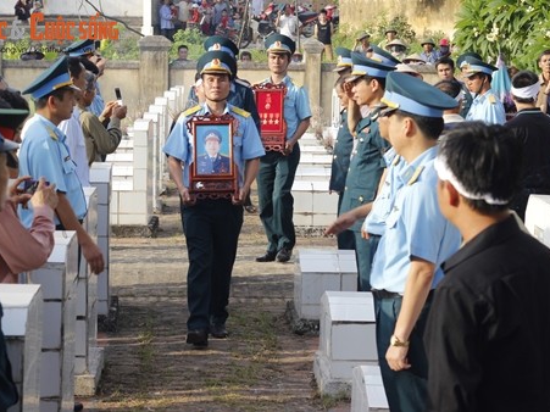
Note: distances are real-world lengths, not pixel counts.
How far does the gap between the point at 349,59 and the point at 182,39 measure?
25.6 metres

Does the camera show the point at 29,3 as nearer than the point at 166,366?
No

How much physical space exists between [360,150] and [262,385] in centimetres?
171

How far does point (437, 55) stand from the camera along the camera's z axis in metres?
30.3

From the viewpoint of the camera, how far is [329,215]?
582 inches

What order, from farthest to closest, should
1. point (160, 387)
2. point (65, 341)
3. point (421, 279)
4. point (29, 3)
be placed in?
1. point (29, 3)
2. point (160, 387)
3. point (65, 341)
4. point (421, 279)

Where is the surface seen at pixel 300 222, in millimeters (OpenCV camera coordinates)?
(258, 166, 14812)

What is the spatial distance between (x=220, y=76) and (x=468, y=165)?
551 centimetres

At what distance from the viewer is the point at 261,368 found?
30.7 ft

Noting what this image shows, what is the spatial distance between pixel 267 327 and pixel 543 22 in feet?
25.5

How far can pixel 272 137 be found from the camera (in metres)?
13.3

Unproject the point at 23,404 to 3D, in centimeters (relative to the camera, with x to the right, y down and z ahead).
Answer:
(-98, 77, 574)

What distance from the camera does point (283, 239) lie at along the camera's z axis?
43.9 feet

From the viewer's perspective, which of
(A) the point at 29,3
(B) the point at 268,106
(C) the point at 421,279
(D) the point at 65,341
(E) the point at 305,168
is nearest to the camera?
(C) the point at 421,279

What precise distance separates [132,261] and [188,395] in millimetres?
4655

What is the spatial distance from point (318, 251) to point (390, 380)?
481 centimetres

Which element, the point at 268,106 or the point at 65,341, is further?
the point at 268,106

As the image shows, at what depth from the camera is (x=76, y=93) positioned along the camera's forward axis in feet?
27.5

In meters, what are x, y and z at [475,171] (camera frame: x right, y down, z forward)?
(0.61, -0.11, 4.45)

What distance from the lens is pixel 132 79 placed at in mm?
31025

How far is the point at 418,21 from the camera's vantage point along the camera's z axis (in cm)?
4058

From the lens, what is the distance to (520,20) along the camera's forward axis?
17.9 meters

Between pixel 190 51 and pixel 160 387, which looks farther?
pixel 190 51
